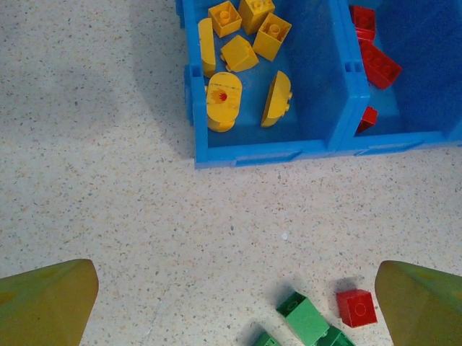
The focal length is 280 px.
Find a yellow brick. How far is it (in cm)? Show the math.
Pixel: (273, 32)
Edges: (258, 30), (281, 43)
Apparent span = √((281 − 258)² + (43 − 30)²) = 26 px
Physical span ≈ 3.2 cm
Depth = focal length × physical span ÷ apparent span = 280 × 3.2 ÷ 26 = 34.5 cm
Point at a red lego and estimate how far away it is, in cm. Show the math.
Pixel: (355, 303)
Edges: (339, 312), (373, 304)
Apparent span = √((373 − 339)² + (312 − 304)²) = 35 px
Physical span ≈ 3.7 cm
Depth = focal length × physical span ÷ apparent span = 280 × 3.7 ÷ 35 = 29.6 cm
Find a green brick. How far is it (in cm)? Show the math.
Pixel: (305, 321)
Edges: (291, 328), (316, 309)
Apparent span = √((316 − 291)² + (328 − 309)²) = 31 px
Physical span ≈ 3.2 cm
Depth = focal length × physical span ÷ apparent span = 280 × 3.2 ÷ 31 = 28.9 cm
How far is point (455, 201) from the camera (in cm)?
37.7
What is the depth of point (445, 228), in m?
0.366
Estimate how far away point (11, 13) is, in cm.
33.9
